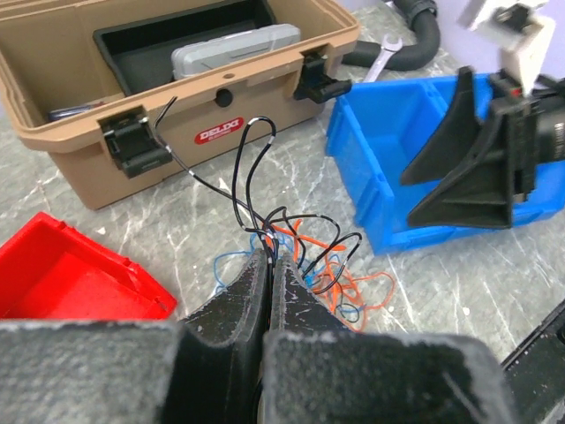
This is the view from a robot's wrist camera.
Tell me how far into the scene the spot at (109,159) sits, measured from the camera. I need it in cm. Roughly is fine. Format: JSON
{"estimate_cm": 43}
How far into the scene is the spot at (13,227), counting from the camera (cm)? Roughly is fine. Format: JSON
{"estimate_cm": 50}
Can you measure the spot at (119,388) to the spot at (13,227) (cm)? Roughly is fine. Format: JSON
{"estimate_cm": 58}
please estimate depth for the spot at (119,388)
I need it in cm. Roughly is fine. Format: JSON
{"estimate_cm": 3}
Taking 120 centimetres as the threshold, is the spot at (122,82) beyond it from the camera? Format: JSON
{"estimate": false}
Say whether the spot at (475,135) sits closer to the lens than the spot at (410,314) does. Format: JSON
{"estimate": true}
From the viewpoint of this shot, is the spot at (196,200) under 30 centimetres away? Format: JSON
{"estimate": false}
